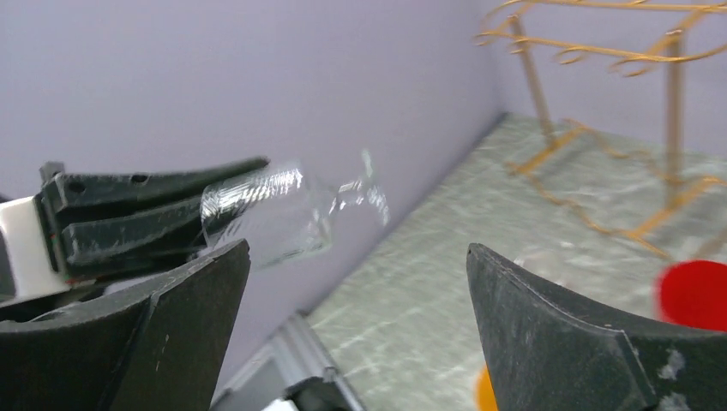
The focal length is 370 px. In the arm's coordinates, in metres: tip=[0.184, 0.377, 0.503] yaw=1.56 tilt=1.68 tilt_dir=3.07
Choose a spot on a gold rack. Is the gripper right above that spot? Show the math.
Gold rack: pixel (664, 51)
Going straight down, the gripper lands: below the image
Gap right in the image ~ 0.263 m
Gap up in the image ~ 0.301 m
Image right, in the arm's axes = (cos(yaw), sin(yaw)) = (cos(1.56), sin(1.56)) = (0.011, 1.000)
Image up, in the arm's axes = (-sin(yaw), cos(yaw)) = (-1.000, 0.011)
Move = gap right * image right + gap up * image up = 0.263 * (0.011, 1.000) + 0.301 * (-1.000, 0.011) = (-0.298, 0.266) m
Goal = tip + move = (0.184, 0.377) + (-0.298, 0.266) = (-0.114, 0.643) m
Distance to move = sqrt((-0.298)**2 + 0.266**2) = 0.399 m
Lined up (within 0.02 m)? 0.399 >= 0.02, so no
